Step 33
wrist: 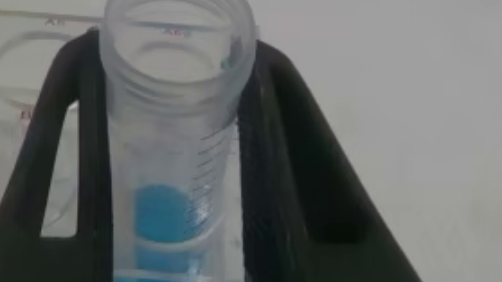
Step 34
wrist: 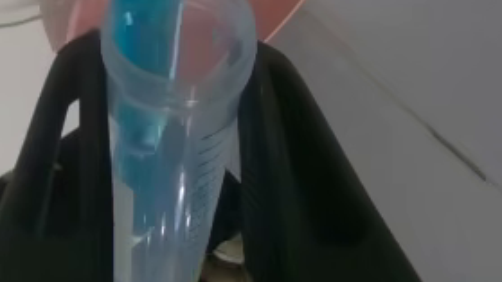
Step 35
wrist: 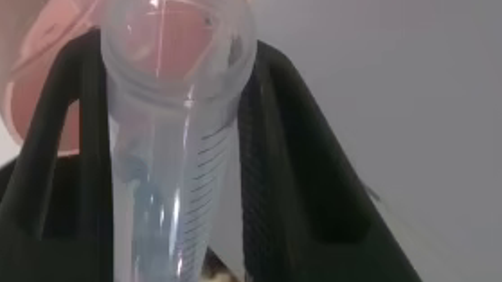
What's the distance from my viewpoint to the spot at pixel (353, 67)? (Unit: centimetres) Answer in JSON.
{"estimate_cm": 39.5}
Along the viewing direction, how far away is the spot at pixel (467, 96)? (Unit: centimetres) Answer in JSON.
{"estimate_cm": 34.4}
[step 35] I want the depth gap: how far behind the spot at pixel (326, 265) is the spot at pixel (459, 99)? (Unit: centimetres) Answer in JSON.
{"estimate_cm": 27.1}
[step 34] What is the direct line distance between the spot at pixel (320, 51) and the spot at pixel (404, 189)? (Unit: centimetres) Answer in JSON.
{"estimate_cm": 12.5}
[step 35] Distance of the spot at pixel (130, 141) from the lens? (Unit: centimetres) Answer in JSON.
{"estimate_cm": 11.8}
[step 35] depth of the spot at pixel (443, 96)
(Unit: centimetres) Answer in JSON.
{"estimate_cm": 35.7}
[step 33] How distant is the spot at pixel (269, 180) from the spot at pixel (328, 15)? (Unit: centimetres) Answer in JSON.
{"estimate_cm": 22.6}
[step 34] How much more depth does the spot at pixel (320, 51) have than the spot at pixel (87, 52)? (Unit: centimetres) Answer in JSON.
{"estimate_cm": 35.5}
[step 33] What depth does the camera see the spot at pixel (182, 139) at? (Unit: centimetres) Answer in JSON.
{"estimate_cm": 11.7}
